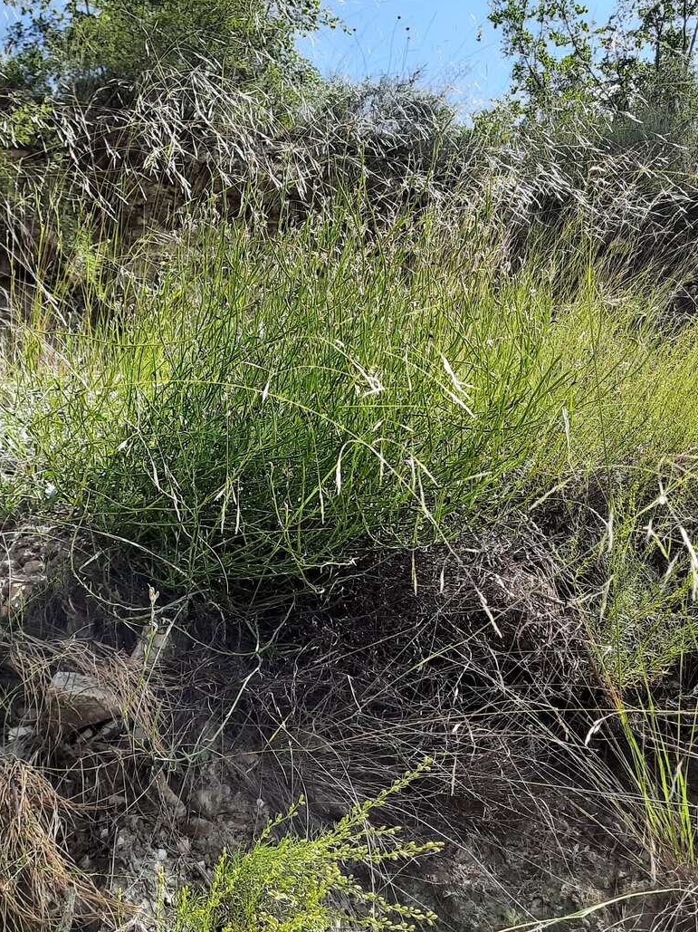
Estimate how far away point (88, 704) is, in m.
1.684
